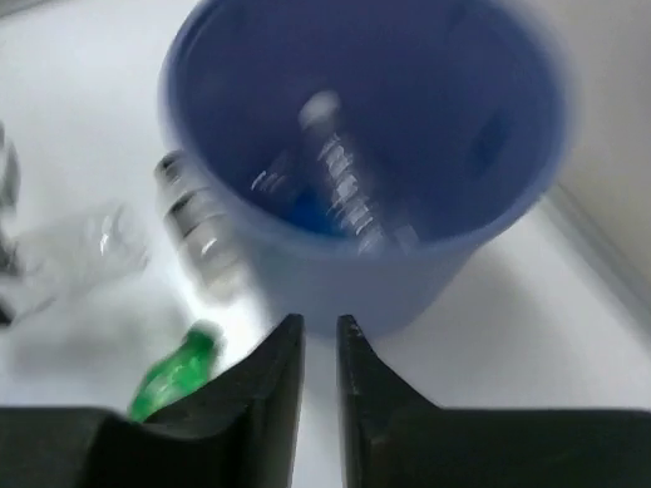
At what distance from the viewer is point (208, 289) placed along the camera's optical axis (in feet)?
1.669

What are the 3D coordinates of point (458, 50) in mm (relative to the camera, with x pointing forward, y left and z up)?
(390, -105, 152)

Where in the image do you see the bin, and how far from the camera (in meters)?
(428, 260), 0.275 meters

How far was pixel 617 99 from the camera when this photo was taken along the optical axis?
483 millimetres

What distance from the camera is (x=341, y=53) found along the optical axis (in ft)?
1.370

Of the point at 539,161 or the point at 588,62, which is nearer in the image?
the point at 539,161

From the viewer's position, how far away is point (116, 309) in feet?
1.638

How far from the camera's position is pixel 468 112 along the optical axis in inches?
16.42

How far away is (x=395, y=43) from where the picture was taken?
1.345 ft

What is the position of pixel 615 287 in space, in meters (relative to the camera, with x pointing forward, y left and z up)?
(0.515, -0.311, -0.047)

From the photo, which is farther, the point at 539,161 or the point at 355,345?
the point at 539,161

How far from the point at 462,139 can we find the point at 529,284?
0.183 m

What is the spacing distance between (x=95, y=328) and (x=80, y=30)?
1.356 feet

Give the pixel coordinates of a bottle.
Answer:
[346, 185]

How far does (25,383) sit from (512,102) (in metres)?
0.498

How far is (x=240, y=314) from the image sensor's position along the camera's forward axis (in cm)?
49.8

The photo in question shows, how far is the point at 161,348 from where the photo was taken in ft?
1.584

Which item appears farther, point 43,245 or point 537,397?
point 43,245

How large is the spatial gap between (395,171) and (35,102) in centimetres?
44.7
